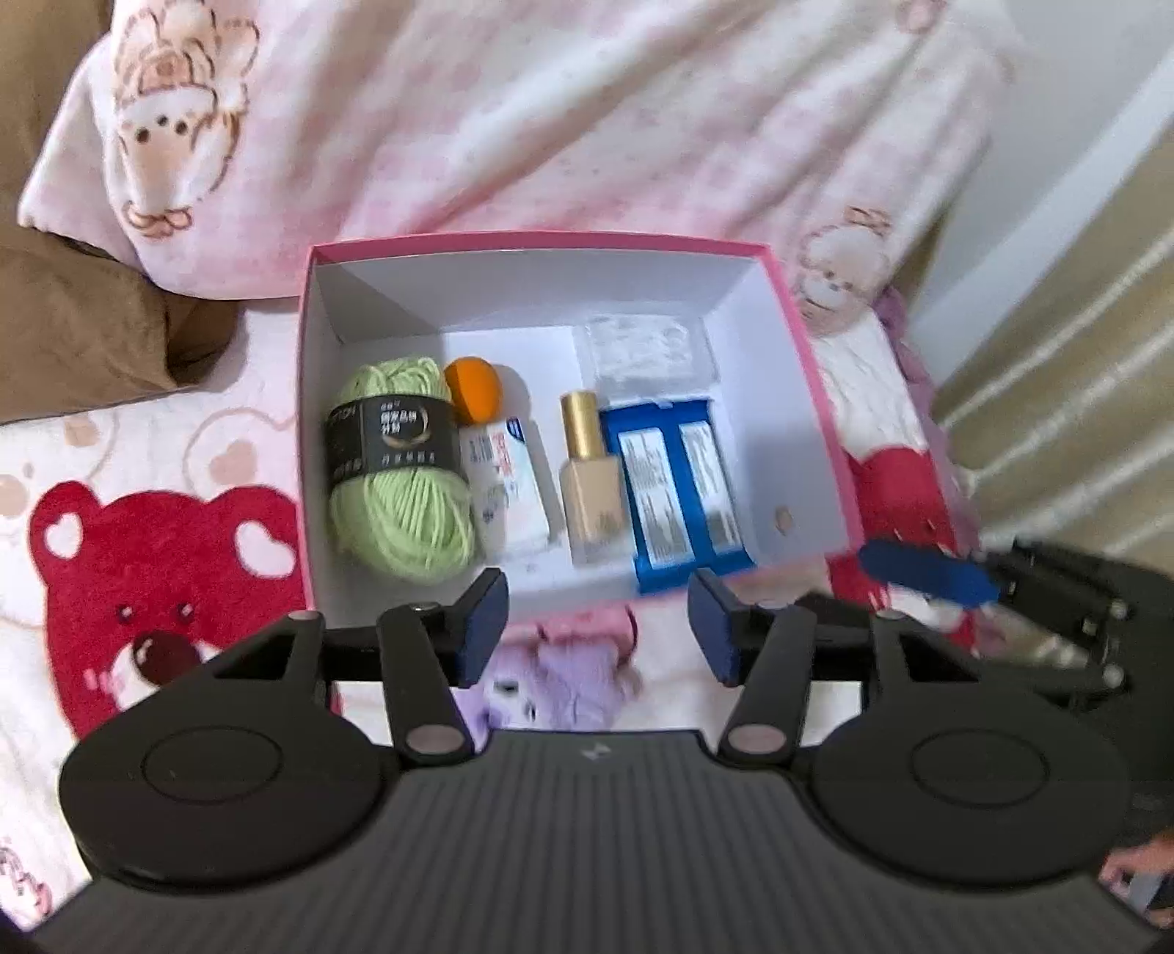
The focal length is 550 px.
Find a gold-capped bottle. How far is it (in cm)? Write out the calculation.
Position in the image: (591, 483)
Edge pixels: (576, 391), (602, 548)
Apparent span = √((602 − 576)² + (548 − 391)²) = 159 px
True span ≈ 10.1 cm
Distance from the camera = focal length × true span / apparent span = 550 × 10.1 / 159 = 34.9 cm
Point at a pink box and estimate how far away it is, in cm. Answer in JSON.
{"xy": [543, 239], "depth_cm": 29.1}
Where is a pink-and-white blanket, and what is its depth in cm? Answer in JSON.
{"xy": [587, 110], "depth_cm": 26.7}
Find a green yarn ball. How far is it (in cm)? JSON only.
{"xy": [400, 478], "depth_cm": 26.0}
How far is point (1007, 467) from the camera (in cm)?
64.0
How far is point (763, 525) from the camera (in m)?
0.37
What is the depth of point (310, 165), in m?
0.24
